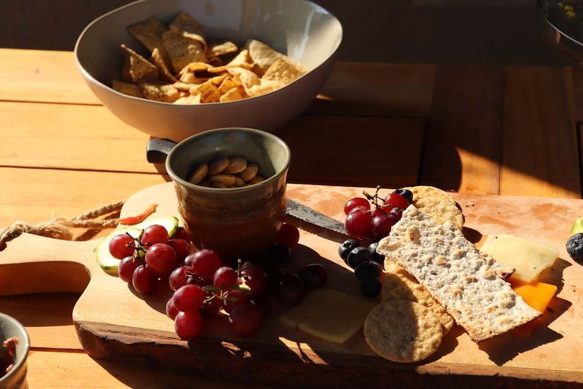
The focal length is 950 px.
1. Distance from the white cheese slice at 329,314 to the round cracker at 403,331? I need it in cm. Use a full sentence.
The vector from the round cracker at 403,331 to the white cheese slice at 329,314 has a length of 5.4cm.
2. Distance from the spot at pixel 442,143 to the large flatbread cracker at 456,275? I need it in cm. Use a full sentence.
The vector from the large flatbread cracker at 456,275 to the spot at pixel 442,143 has a length of 26.6cm.
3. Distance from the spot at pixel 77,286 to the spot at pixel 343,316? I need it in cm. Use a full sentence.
The vector from the spot at pixel 343,316 to the spot at pixel 77,286 has a length of 21.7cm.
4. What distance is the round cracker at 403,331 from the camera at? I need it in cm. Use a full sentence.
From the viewpoint of this photo, the round cracker at 403,331 is 62.7cm away.
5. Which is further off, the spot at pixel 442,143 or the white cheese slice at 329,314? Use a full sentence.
Of the spot at pixel 442,143 and the white cheese slice at 329,314, the one with the larger depth is the spot at pixel 442,143.
